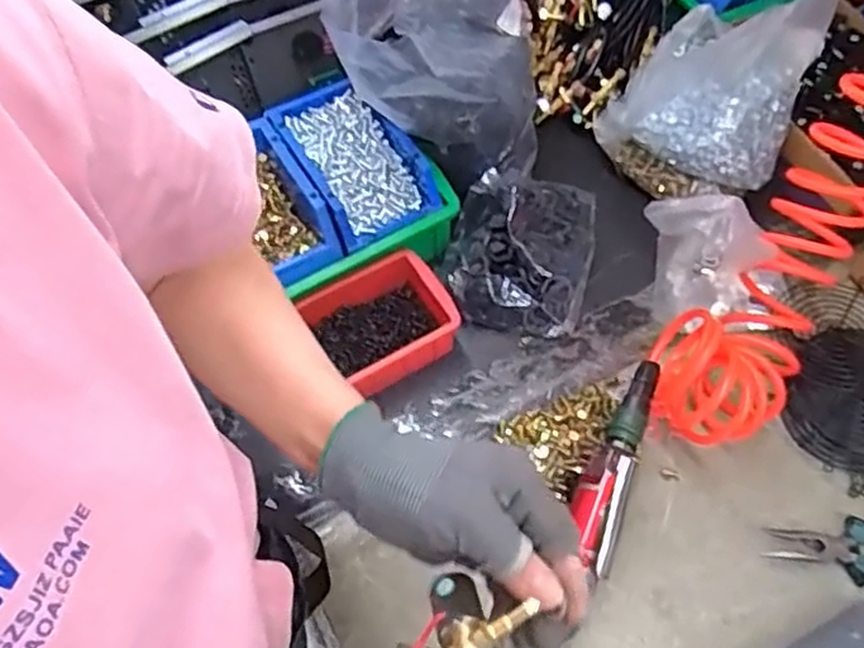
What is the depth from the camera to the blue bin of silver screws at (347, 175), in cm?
70.1
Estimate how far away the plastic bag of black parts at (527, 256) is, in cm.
71.4
